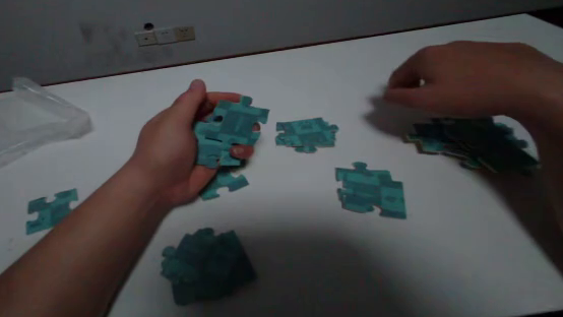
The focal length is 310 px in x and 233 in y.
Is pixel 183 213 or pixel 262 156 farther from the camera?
pixel 262 156

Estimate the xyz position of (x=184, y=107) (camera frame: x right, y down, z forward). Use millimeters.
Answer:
(-81, -55, 250)

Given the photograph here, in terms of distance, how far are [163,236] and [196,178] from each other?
0.08m

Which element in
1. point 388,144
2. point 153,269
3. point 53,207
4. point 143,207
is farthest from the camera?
point 388,144

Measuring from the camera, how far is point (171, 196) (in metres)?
0.26

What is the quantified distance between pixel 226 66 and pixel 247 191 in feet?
0.86

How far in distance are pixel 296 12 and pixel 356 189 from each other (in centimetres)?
127.7

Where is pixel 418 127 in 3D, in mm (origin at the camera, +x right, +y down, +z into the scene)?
(143, -48, 380)

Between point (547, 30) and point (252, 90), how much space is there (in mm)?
442

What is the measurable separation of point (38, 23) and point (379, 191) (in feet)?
4.50

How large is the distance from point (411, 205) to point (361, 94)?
186 mm

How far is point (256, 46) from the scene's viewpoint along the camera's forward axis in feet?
4.50

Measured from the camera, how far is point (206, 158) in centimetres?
28.7

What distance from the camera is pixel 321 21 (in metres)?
1.37

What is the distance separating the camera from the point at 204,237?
0.965ft

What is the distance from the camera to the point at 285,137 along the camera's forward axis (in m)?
0.37

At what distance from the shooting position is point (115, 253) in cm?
24.4

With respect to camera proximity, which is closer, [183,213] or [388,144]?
[183,213]

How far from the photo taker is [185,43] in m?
1.25

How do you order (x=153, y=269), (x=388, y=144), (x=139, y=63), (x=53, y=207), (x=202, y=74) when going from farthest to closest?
(x=139, y=63)
(x=202, y=74)
(x=388, y=144)
(x=53, y=207)
(x=153, y=269)

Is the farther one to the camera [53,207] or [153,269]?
[53,207]

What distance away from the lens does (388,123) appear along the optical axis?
389 millimetres

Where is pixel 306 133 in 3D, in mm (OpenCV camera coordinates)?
(27, -39, 373)
